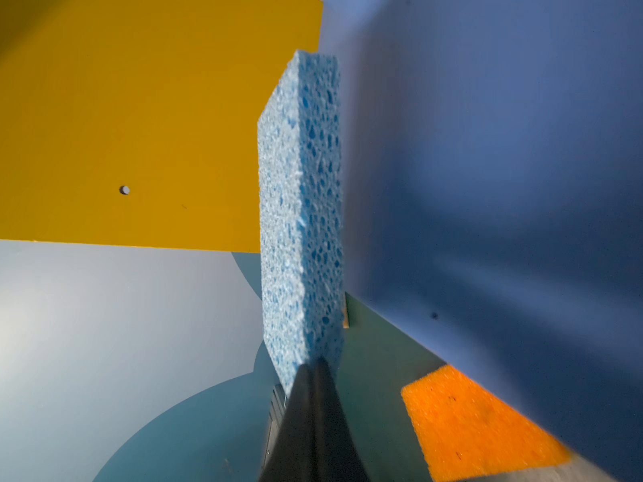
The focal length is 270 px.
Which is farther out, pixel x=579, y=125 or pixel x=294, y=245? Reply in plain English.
Pixel x=294, y=245.

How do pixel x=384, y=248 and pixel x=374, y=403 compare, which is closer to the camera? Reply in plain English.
Pixel x=384, y=248 is nearer the lens.

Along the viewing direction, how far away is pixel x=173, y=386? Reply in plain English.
Somewhere near 575 millimetres.

